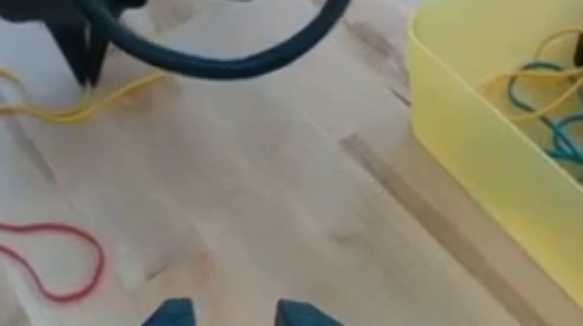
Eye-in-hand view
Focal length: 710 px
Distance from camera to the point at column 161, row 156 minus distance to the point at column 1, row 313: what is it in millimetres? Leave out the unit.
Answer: 56
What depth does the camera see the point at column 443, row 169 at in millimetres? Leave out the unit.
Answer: 366
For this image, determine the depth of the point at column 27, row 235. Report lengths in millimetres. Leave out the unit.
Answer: 344
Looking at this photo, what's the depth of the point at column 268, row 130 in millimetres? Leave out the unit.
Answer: 383
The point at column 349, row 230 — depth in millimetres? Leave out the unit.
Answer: 345
